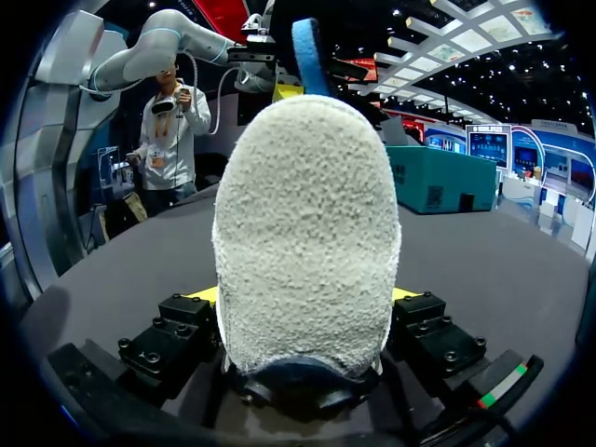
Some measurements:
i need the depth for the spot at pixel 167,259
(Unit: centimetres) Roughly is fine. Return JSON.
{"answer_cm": 21}

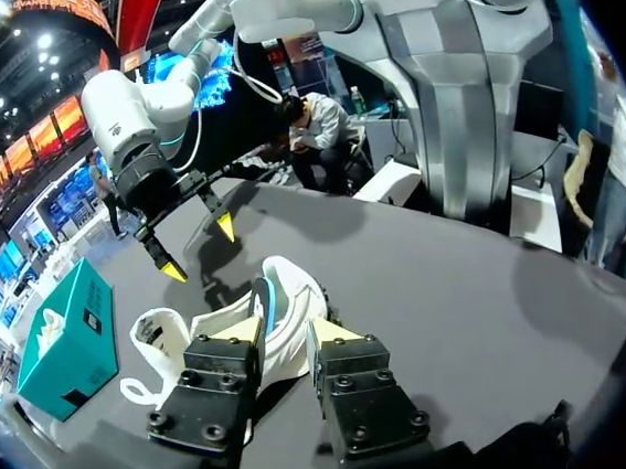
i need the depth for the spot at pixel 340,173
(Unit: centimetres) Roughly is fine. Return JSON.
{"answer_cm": 173}

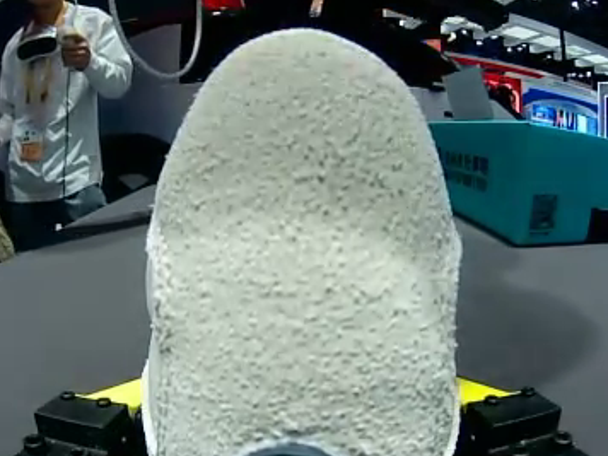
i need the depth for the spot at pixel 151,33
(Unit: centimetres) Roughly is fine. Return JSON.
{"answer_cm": 226}

